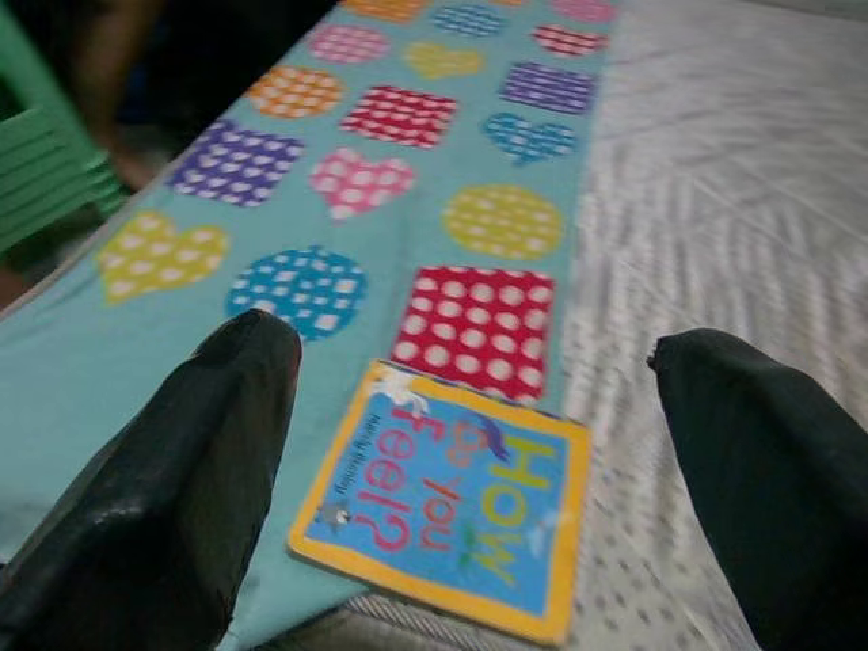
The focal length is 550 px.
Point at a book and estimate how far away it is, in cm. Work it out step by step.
Location: (444, 501)
Endpoints: (327, 456), (578, 540)
Size in the image = sqrt((578 - 327)^2 + (540 - 456)^2) = 265 px
Physical size ≈ 18.6 cm
Depth = focal length * physical size / size in the image = 550 * 18.6 / 265 = 38.6 cm
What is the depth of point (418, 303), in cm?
52.4
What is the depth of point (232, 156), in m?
0.662
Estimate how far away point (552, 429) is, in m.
0.439
